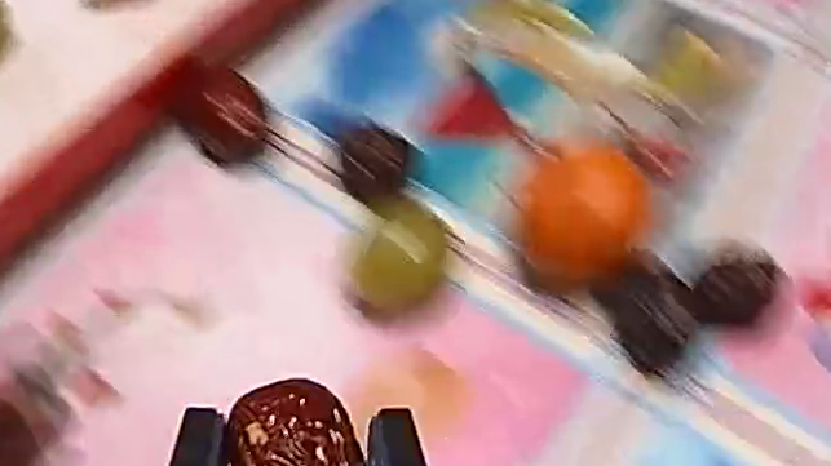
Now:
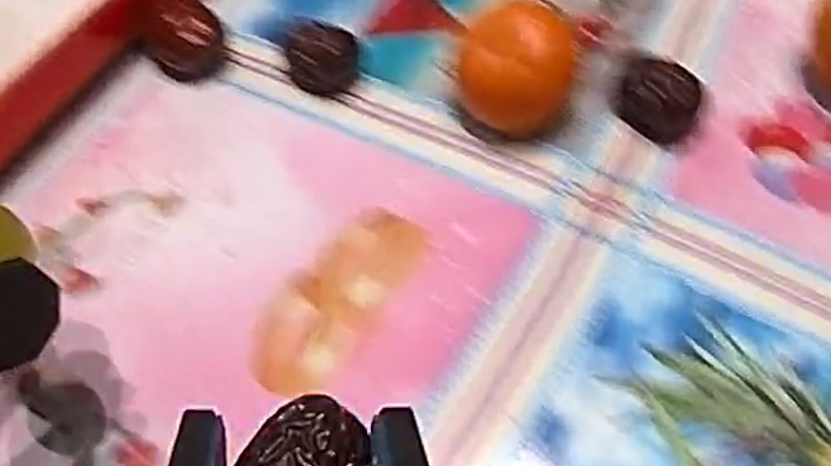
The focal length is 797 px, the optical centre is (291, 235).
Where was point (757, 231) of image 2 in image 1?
[804, 409]
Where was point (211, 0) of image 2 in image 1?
[258, 71]
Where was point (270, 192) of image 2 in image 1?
[306, 314]
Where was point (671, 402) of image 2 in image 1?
out of view
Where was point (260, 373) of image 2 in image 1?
out of view
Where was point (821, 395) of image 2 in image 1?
out of view
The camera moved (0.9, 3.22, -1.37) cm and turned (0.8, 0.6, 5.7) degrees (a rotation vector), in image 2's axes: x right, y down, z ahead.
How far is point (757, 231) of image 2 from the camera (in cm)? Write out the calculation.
Match in image 1: (804, 409)
Lens distortion: too large to triangulate
Depth ≈ 17.2 cm
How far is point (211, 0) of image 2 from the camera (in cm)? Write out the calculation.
Match in image 1: (258, 71)
Lens distortion: too large to triangulate
Depth ≈ 26.2 cm
